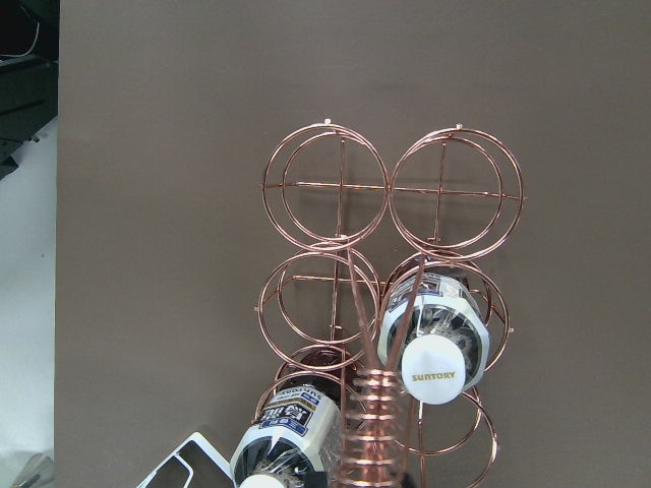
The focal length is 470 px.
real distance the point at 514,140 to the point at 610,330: 19.4cm
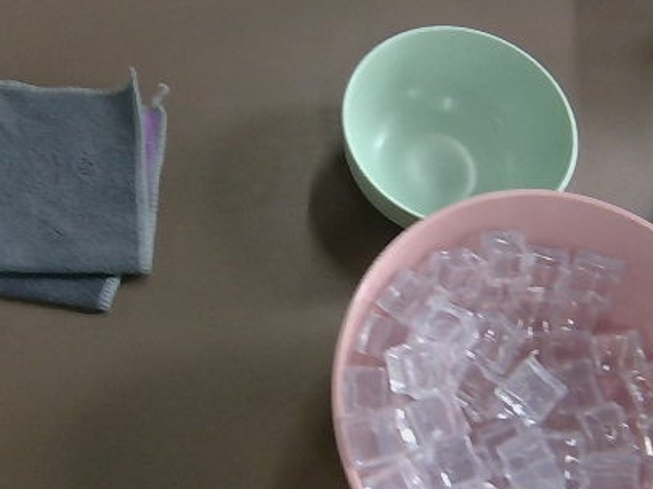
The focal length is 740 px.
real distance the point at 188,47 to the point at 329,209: 14.6cm
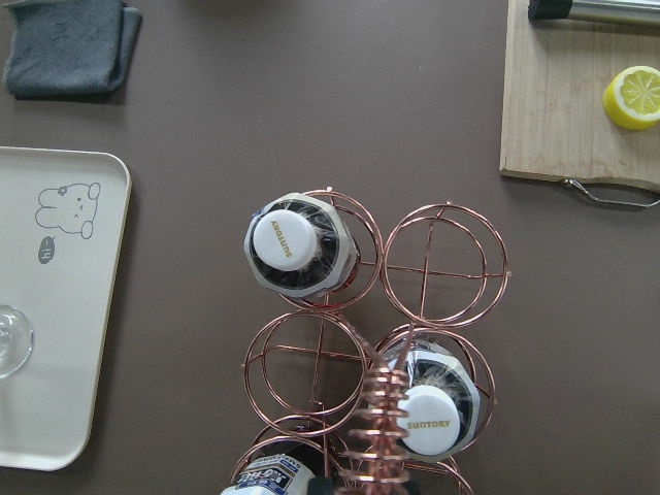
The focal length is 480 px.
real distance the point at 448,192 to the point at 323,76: 18.1cm
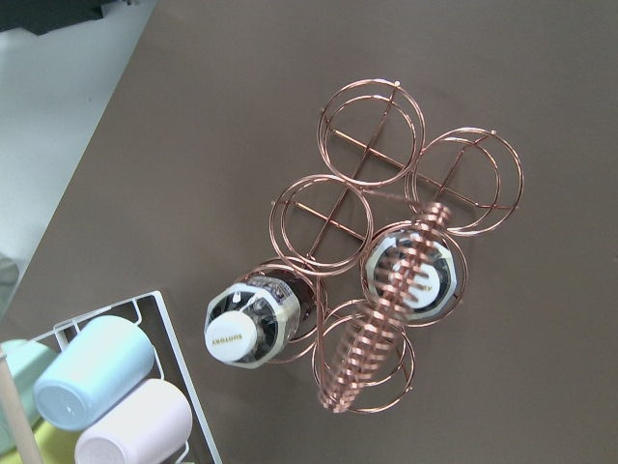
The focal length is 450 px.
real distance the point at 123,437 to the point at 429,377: 30.7cm
